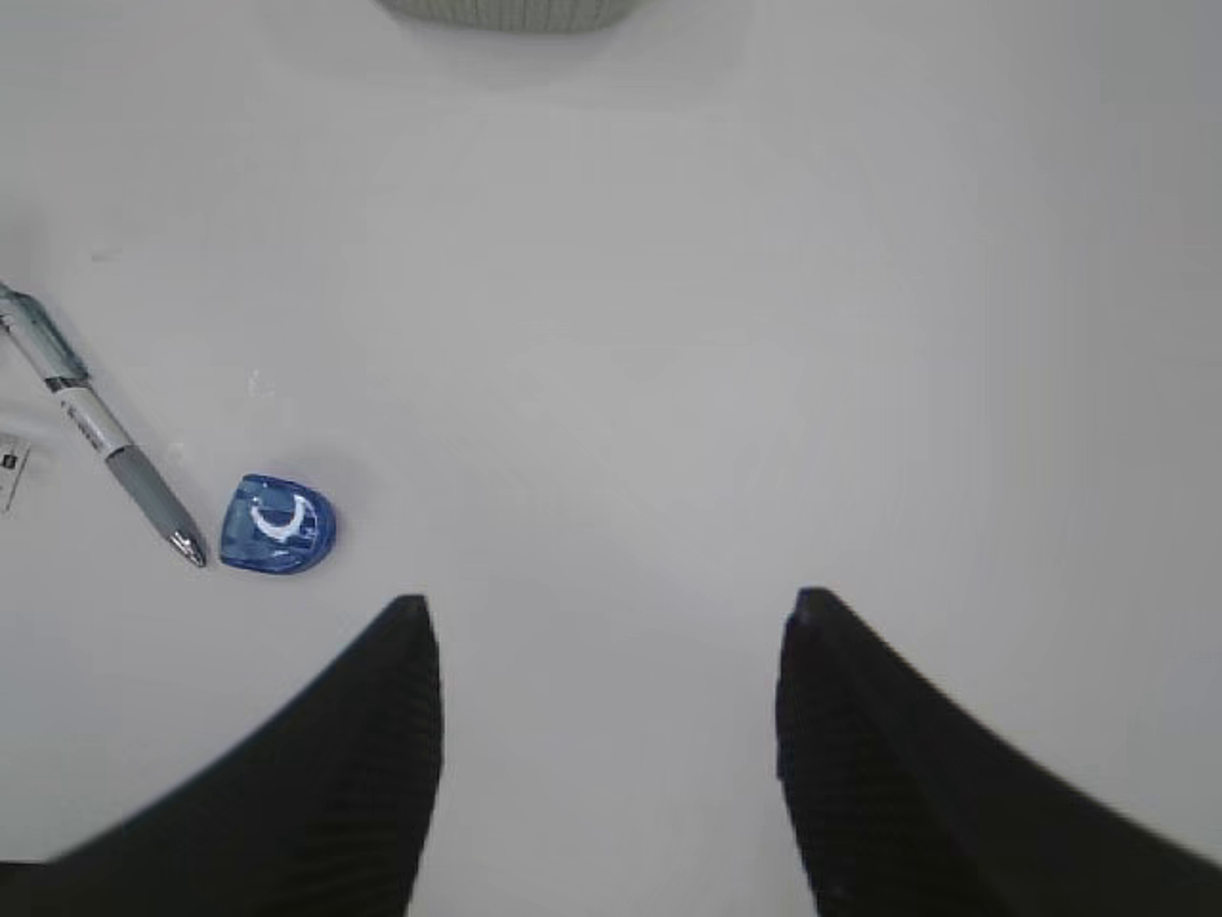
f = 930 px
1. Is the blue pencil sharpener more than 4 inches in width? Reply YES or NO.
NO
